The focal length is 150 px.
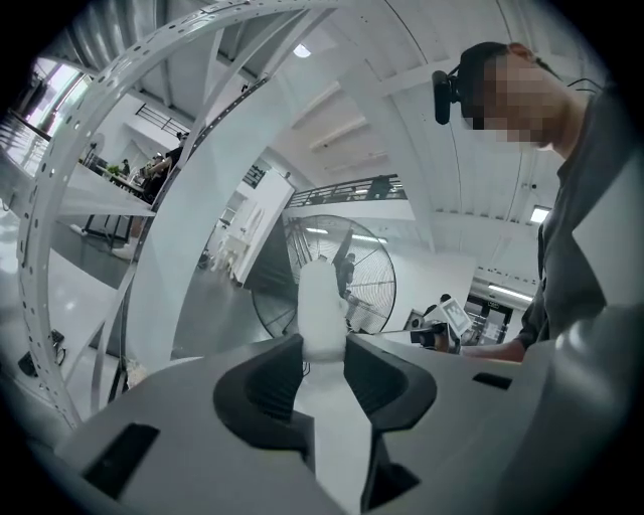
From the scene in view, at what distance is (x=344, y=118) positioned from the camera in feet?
12.043

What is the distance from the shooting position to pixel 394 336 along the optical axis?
0.209 meters

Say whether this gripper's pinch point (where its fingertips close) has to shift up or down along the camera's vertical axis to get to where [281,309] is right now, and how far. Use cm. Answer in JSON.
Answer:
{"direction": "down", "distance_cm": 23.2}

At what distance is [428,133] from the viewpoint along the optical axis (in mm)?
1113

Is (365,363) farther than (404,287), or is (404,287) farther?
(404,287)

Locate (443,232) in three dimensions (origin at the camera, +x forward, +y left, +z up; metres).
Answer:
(2.331, -2.233, 0.459)

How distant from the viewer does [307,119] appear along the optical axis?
414.8cm

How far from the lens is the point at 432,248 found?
2.764 meters

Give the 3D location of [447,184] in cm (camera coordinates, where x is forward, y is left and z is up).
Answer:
(154.6, -165.6, 96.6)

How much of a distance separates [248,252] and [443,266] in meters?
3.838

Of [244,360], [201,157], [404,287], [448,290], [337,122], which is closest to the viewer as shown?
[244,360]

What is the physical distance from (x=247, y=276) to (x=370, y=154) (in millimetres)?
5267

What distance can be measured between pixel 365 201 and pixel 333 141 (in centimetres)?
317.3

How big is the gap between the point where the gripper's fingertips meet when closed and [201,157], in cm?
66.8

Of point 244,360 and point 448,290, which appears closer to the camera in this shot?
point 244,360

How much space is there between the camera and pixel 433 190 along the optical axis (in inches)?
70.06

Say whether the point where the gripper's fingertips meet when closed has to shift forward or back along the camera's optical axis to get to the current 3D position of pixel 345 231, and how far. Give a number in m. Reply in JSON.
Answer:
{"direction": "forward", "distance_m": 0.685}

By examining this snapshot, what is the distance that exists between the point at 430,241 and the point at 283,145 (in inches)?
224.60

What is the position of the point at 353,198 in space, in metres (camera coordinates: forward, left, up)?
(3.744, -0.841, 1.537)

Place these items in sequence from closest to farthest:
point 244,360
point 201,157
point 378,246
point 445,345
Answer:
point 244,360 → point 445,345 → point 201,157 → point 378,246

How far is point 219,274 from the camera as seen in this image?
7.853 ft

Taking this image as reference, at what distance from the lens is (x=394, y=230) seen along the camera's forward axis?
328.2cm

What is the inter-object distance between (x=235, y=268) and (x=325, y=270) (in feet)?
10.005

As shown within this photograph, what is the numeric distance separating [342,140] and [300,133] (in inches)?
68.52

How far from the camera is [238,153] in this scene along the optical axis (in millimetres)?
494

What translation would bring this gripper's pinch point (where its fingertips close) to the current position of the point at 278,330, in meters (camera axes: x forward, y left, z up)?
(0.712, 0.259, -0.372)

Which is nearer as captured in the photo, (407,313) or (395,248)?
(407,313)
